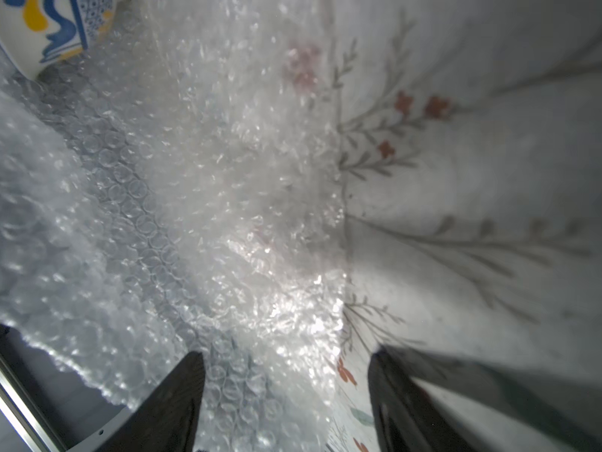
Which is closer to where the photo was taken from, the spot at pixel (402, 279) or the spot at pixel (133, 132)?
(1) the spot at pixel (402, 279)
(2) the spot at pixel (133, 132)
1
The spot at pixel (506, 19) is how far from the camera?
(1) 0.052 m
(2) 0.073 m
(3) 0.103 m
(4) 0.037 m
4
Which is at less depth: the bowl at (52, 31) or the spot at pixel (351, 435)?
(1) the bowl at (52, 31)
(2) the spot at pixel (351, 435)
1
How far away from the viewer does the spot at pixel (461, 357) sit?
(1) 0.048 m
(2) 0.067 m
2
